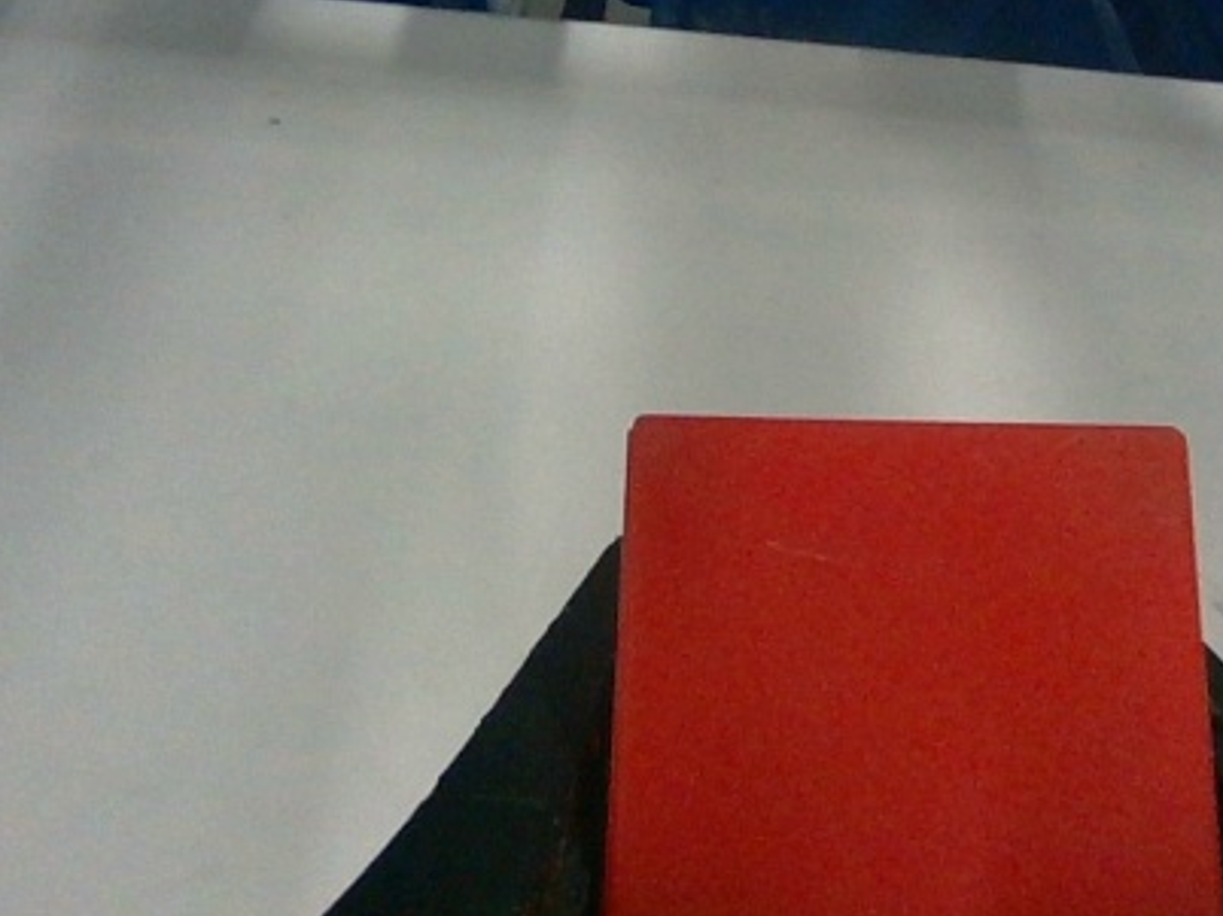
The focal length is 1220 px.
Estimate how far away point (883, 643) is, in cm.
7.3
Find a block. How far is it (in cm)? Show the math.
Location: (908, 713)
Opposite edges: (613, 718), (1209, 718)
Size in pixels = 1209 - 613 = 596 px
Actual size ≈ 3.6 cm
Depth = focal length · actual size / size in pixels = 1220 · 3.6 / 596 = 7.4 cm
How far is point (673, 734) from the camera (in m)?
0.071
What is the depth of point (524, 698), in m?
0.075
